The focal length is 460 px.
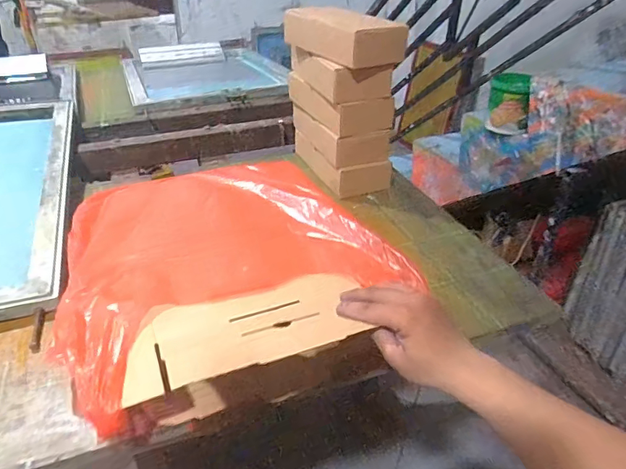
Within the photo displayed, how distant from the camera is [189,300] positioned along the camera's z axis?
509mm

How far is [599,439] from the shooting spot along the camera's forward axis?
34.2cm

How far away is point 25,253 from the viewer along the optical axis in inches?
25.92

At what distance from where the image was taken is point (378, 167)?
0.865 m

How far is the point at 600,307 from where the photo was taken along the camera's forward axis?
1.646 metres

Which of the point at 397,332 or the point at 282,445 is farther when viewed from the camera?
the point at 282,445

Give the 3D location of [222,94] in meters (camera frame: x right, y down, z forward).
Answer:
(-0.240, -0.371, 1.197)

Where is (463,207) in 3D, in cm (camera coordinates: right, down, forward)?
(67.0, -12.2, 208.8)

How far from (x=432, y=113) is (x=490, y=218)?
625 mm

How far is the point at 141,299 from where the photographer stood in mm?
498

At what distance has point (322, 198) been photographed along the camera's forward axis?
0.704 metres

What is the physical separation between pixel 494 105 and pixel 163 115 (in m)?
1.147

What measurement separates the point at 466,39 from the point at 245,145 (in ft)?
3.884

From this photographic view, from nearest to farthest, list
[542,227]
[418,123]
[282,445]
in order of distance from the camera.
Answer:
[282,445] < [542,227] < [418,123]

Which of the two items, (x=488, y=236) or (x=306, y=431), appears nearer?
(x=306, y=431)

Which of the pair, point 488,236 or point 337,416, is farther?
point 488,236

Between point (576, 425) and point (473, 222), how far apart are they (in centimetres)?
181.9

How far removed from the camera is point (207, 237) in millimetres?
642

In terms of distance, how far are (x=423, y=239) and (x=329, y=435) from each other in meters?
0.796

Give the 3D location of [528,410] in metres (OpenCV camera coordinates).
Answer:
(0.159, 0.131, 0.355)

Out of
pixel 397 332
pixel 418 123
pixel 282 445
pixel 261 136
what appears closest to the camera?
pixel 397 332

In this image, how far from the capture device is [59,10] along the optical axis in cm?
225.3

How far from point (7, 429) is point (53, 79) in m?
1.411
